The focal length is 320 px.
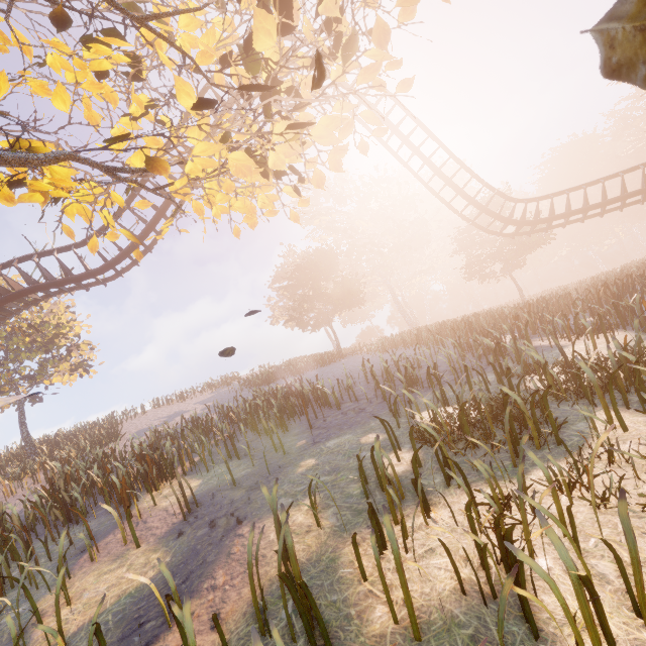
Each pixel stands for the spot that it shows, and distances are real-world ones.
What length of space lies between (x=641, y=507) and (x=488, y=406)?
10.0 feet

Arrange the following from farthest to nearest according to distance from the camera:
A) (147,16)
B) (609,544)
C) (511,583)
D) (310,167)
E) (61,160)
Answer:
(310,167)
(147,16)
(61,160)
(609,544)
(511,583)

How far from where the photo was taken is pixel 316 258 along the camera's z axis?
35.9 metres

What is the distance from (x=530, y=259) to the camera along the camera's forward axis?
54.7m

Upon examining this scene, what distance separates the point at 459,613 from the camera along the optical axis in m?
2.80

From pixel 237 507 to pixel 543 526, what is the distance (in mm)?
5580

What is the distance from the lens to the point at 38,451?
20.6 meters

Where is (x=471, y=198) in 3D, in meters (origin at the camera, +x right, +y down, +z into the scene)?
(8.66, -7.25, 18.78)

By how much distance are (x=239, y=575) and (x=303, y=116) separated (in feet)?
25.8

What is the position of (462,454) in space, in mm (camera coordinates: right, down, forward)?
(2311, 2178, 5340)

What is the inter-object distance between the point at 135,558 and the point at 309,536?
341 cm

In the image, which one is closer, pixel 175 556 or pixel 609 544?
pixel 609 544

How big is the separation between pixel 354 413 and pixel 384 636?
700 centimetres

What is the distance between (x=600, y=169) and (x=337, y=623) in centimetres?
8429

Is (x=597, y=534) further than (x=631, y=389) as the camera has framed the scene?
No

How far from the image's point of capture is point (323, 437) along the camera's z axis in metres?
8.64

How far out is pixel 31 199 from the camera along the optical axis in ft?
17.0

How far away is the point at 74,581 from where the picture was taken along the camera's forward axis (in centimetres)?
556

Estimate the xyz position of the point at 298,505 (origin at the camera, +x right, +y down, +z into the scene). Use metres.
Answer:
(-0.43, 3.16, 5.60)

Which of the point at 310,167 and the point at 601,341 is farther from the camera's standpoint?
the point at 601,341

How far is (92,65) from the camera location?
5309 millimetres

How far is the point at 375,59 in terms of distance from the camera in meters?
5.76

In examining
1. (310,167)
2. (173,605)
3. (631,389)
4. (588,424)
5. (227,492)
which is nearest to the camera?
(173,605)
